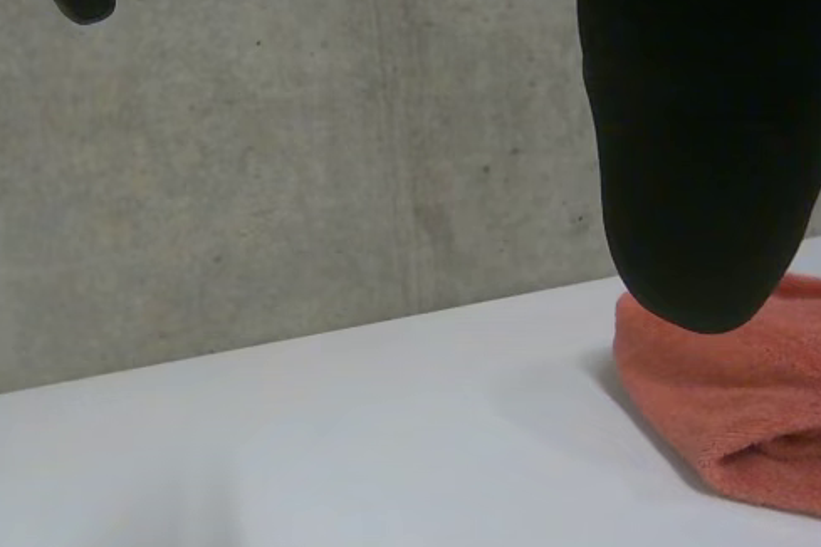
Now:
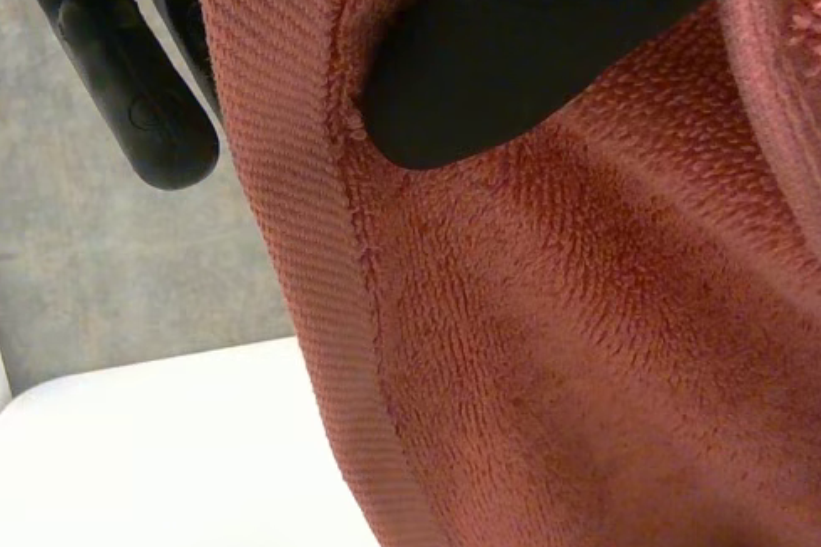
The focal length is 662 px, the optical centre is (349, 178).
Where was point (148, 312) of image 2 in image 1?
[18, 339]
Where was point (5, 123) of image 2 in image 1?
out of view
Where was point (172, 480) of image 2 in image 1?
[20, 509]
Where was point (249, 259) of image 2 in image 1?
[126, 283]
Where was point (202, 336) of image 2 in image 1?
[76, 363]
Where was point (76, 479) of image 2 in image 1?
out of view
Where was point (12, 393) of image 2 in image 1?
out of view
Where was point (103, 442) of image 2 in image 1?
out of view
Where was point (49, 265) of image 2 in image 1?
out of view
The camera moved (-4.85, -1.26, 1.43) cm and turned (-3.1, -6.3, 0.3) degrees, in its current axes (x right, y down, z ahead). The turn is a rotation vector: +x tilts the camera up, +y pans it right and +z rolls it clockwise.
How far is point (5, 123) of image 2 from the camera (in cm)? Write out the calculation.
Match in image 1: out of view, so can't triangulate
Depth ≈ 63.9 cm
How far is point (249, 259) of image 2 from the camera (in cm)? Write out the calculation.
Match in image 1: (126, 283)
Lens distortion: small
With the camera's turn undone = (126, 283) rotated by (3.1, 6.3, -0.3) degrees = (206, 245)
Disparity in x = 206 - 249 = -43 px
Pixels from centre = 206 - 349 = -143 px
Depth = (focal length * move right - pixels from centre * move ahead) / disparity = (662 * (-4.85) - (-143) * 1.43) / (-43) = (-3210.7 - (-204.49)) / (-43) = -3006.21 / (-43) = 69.9 cm
